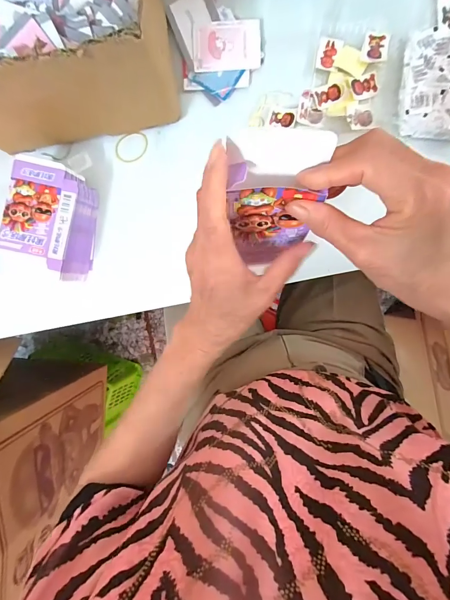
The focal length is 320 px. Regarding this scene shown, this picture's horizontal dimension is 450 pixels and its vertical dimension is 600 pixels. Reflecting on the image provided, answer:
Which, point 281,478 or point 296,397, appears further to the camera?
point 296,397

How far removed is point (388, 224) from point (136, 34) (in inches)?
10.76

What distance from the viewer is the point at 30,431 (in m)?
0.63

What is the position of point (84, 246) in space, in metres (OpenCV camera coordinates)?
(-0.195, -0.074, 0.448)

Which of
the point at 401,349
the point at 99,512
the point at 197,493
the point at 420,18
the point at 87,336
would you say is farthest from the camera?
the point at 87,336

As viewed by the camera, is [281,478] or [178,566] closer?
[178,566]

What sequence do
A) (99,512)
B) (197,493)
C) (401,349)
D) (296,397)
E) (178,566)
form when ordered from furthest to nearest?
(401,349), (296,397), (99,512), (197,493), (178,566)

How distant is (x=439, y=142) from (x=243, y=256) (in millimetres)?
348

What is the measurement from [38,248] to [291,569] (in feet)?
1.36

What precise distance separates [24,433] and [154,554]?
1.729 feet

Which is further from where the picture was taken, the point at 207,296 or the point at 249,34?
the point at 249,34

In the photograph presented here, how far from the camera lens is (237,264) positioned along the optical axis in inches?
8.97

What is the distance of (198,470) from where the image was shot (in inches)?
10.10

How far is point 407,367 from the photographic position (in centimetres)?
100.7

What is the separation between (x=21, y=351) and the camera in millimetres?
1168

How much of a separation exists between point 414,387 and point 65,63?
1.12m

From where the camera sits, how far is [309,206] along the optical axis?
0.21 meters

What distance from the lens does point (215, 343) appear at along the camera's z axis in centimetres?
27.9

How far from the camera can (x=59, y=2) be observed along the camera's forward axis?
0.37 metres

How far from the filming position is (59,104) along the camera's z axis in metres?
0.38

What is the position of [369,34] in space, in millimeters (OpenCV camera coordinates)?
(183, -338, 410)

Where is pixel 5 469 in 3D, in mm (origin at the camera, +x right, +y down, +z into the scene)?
(-375, 289, 551)

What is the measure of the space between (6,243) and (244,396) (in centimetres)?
34.9
